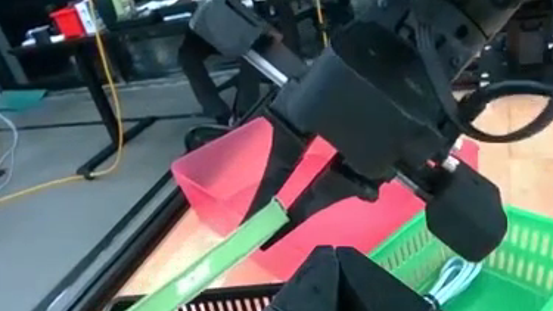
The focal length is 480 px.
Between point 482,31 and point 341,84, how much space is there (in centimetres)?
8.5

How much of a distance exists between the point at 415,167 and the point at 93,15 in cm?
230.2

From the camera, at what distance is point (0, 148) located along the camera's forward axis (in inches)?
140.27

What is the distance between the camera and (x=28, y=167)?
10.157ft

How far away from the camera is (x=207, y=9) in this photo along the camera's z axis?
0.23 metres

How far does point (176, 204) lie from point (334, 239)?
19.7 centimetres

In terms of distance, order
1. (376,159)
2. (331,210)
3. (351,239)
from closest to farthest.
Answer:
(376,159) < (351,239) < (331,210)

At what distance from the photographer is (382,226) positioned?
0.44 meters

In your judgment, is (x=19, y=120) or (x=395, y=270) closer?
(x=395, y=270)

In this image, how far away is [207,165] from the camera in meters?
0.53

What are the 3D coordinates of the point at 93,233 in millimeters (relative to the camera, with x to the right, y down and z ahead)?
(-840, 360, 2172)

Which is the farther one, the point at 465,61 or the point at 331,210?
the point at 331,210

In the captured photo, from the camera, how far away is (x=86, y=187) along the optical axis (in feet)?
8.61

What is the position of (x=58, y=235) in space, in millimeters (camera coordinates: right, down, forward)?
(-1034, 378, 2235)

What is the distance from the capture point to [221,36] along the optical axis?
0.757 feet

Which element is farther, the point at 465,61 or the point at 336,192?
the point at 336,192

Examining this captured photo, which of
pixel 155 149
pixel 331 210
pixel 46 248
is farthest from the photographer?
pixel 155 149

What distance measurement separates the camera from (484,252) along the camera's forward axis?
22.4 centimetres

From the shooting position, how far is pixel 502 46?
26.04 inches

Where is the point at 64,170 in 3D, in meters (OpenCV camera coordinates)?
(-1.296, 0.092, 2.905)

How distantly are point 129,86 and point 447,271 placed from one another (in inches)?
160.99

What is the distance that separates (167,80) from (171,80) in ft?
0.13

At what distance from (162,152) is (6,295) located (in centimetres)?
115.2
